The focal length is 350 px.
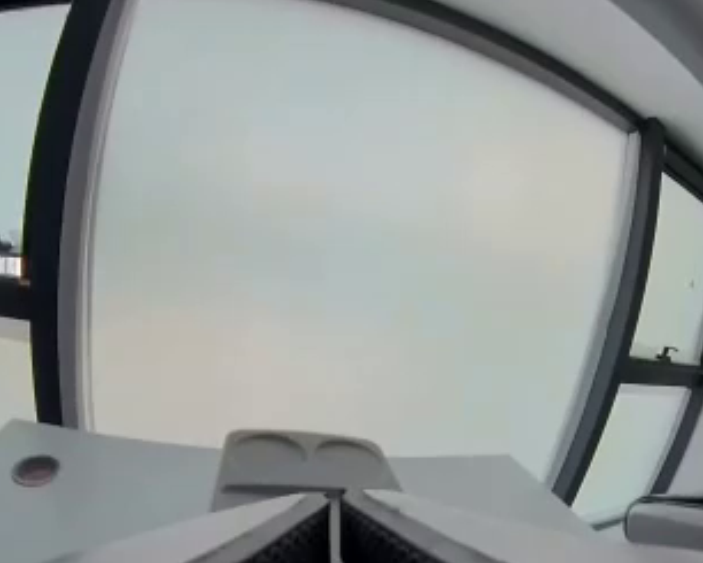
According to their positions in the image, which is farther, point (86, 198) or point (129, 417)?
point (129, 417)

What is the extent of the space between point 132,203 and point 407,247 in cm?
67.3

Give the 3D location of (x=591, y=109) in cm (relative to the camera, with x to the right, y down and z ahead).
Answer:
(78.5, -58.3, 98.4)

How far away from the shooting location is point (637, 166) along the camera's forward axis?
3.353ft

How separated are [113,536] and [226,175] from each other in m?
0.719

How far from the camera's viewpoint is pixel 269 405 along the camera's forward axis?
0.836 meters

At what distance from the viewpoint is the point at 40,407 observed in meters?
0.604

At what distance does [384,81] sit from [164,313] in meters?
0.786

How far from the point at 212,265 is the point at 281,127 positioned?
0.361 metres

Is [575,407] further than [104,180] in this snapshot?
Yes

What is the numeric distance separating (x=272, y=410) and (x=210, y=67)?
0.858 m

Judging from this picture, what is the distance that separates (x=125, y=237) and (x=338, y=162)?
0.533 metres

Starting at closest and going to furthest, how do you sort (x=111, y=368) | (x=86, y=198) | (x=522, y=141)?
(x=86, y=198)
(x=111, y=368)
(x=522, y=141)

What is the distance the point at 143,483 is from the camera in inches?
13.61

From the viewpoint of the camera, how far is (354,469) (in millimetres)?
351

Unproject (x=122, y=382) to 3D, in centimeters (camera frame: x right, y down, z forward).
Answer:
(-57.6, 24.4, 74.2)

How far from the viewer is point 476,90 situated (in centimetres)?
89.1

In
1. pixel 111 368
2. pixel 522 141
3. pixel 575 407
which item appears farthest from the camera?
pixel 575 407

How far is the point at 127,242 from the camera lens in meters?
0.718

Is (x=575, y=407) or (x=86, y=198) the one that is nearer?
(x=86, y=198)

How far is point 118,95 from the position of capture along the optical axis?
677 mm

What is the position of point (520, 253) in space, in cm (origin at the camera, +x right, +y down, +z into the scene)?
(49.1, -8.7, 96.8)

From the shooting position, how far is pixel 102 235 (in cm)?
70.2
